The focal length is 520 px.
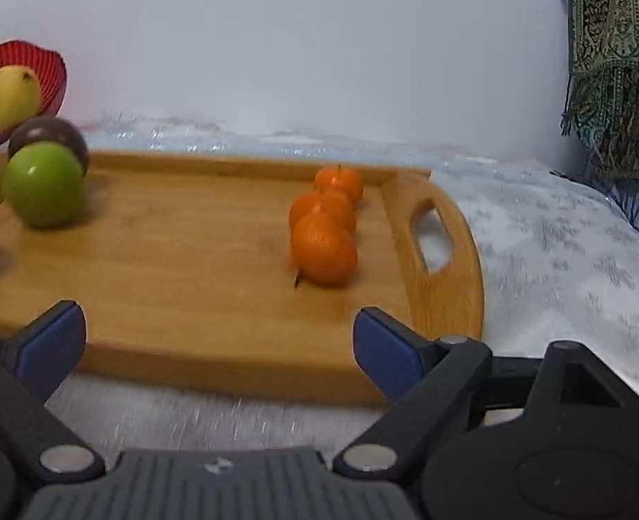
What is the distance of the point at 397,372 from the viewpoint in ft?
0.370

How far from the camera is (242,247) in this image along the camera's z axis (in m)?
0.330

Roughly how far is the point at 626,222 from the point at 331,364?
44.7cm

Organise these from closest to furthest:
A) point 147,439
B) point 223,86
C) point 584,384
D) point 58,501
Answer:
point 58,501 < point 584,384 < point 147,439 < point 223,86

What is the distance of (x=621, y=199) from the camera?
24.08 inches

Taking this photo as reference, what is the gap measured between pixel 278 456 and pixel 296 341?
191mm

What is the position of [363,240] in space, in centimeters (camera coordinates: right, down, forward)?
(3.0, -1.2, 34.9)

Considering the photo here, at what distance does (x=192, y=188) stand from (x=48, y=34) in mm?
507

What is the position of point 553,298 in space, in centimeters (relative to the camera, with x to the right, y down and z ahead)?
(15.5, 2.9, 31.8)

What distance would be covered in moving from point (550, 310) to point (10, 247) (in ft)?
1.150

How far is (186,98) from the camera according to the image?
729 millimetres

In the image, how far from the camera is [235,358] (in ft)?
0.689

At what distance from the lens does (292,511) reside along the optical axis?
0.053 m

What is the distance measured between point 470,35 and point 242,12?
33.4cm

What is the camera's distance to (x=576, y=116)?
597mm

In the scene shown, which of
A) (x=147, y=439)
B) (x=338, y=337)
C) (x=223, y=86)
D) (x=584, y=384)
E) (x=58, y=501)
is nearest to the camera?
(x=58, y=501)

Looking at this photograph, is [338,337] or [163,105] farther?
[163,105]

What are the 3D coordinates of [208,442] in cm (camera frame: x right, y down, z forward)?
(-4.3, 7.7, 20.4)

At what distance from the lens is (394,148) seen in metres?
0.670

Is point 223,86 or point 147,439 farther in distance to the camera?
point 223,86

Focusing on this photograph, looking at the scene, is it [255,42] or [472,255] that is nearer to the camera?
[472,255]

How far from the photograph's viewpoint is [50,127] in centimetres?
34.1

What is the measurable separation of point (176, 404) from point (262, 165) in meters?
0.259
